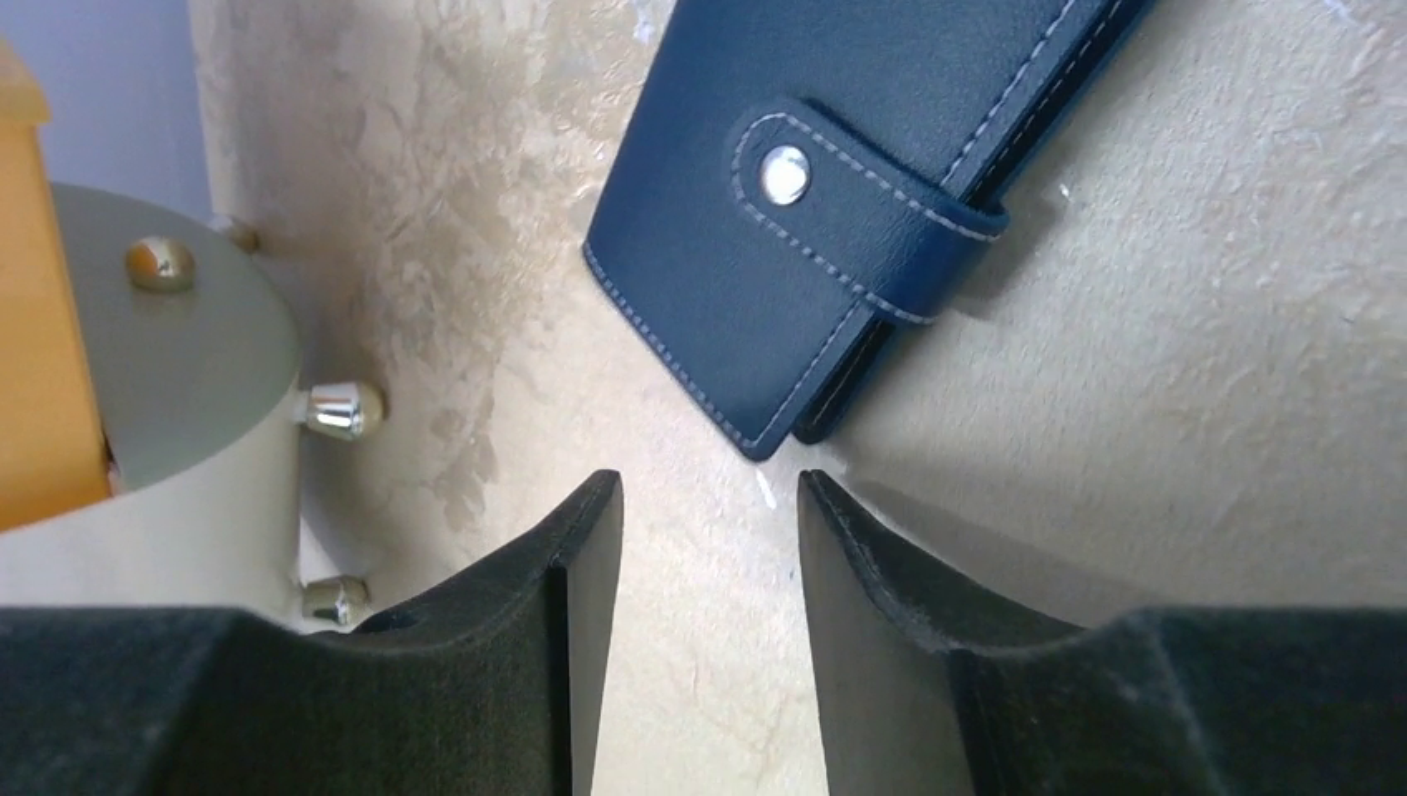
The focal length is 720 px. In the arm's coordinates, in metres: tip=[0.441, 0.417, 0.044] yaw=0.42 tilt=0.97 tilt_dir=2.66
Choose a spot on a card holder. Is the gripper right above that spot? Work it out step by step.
Card holder: at (842, 120)
Where the gripper would land: (780, 460)
Offset right in the picture ≈ 0.031 m
Offset up in the picture ≈ 0.067 m
Picture right, in the arm's axes = (cos(yaw), sin(yaw)) = (cos(0.42), sin(0.42)) = (0.913, 0.408)
Picture up, in the arm's axes = (-sin(yaw), cos(yaw)) = (-0.408, 0.913)
Move = offset right * picture right + offset up * picture up = 0.031 * (0.913, 0.408) + 0.067 * (-0.408, 0.913) = (0.001, 0.074) m
New position = tip + move = (0.441, 0.417) + (0.001, 0.074) = (0.442, 0.491) m
Length of the move = sqrt(0.001^2 + 0.074^2) = 0.074 m
Lined up (within 0.02 m)? 0.074 >= 0.02, so no
